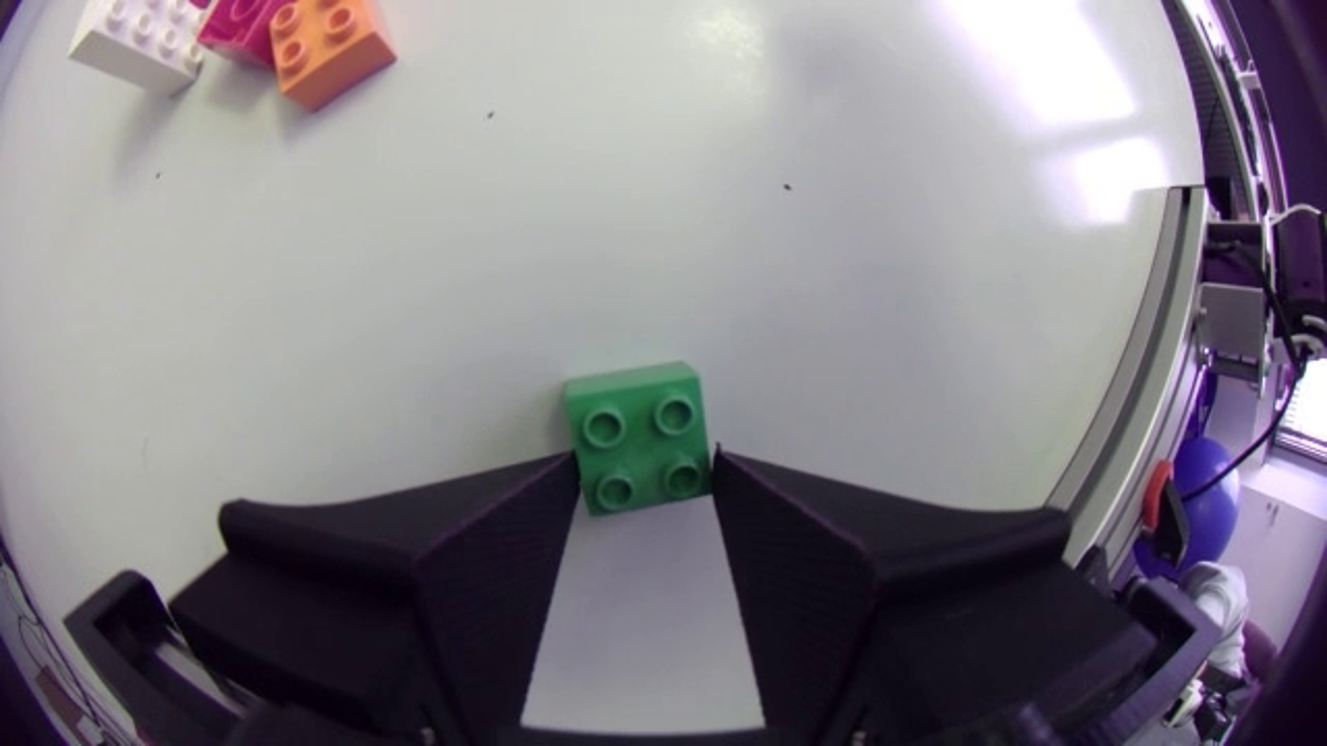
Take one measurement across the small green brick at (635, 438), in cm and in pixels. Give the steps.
True size ≈ 3.0 cm
Opposite edges: (574, 449), (703, 426)
Size in pixels = sqrt((703 - 574)^2 + (449 - 426)^2) = 131 px
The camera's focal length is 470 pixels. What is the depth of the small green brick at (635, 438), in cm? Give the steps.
Depth = focal length * true size / size in pixels = 470 * 3.0 / 131 = 10.8 cm
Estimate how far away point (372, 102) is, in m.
0.107
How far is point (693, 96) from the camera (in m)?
0.117
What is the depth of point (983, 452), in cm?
14.4
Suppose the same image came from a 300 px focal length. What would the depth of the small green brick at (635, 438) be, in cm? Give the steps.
Depth = focal length * true size / size in pixels = 300 * 3.0 / 131 = 6.9 cm
